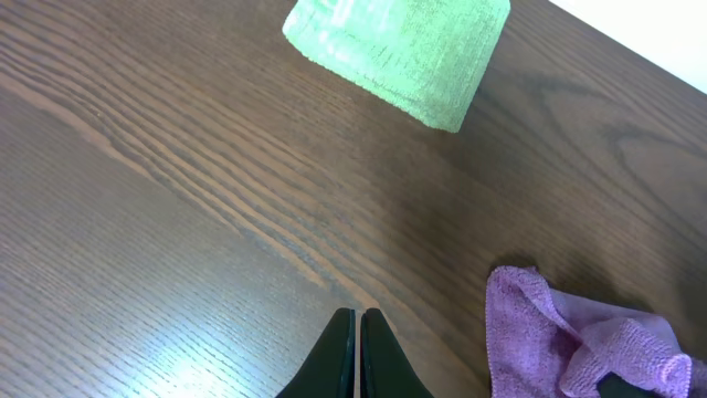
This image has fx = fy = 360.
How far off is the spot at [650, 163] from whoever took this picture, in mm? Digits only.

327

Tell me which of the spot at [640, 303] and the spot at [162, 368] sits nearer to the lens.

spot at [162, 368]

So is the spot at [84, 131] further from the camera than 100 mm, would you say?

Yes

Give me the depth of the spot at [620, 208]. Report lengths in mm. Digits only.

313

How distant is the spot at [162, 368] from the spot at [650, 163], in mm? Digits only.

439

